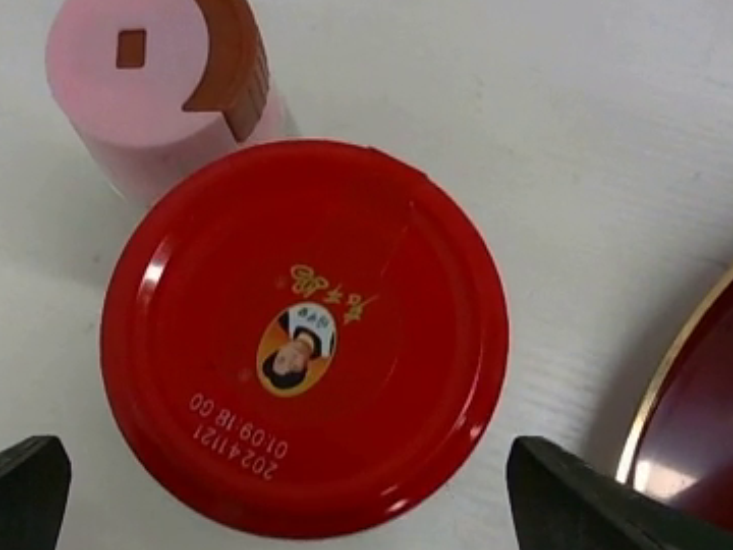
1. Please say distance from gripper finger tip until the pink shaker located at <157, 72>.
about 8.5 centimeters
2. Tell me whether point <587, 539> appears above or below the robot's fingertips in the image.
below
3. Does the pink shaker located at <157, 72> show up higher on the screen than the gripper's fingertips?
yes
